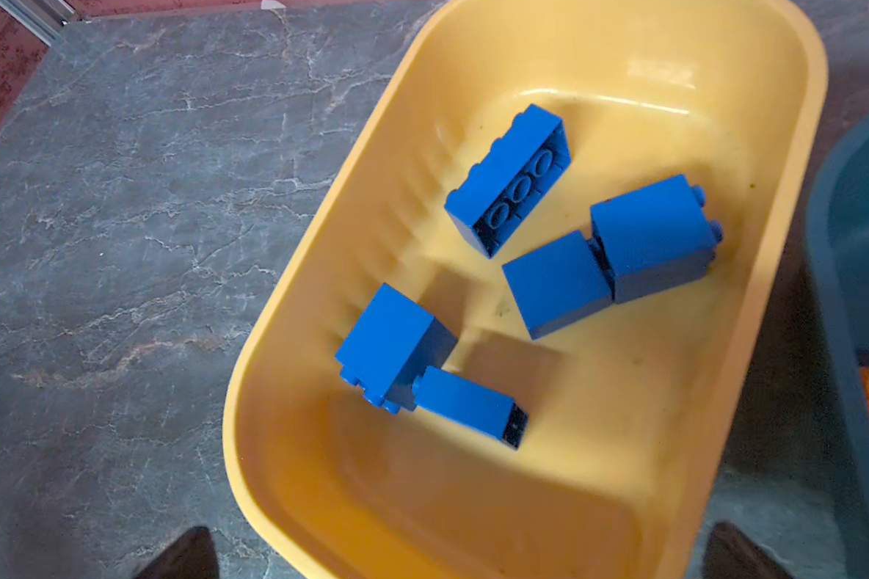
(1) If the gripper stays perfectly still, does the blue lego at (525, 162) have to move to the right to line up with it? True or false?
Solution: False
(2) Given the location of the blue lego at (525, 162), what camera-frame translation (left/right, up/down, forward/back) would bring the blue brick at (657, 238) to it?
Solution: 4.6cm to the left; 3.4cm up; 3.2cm forward
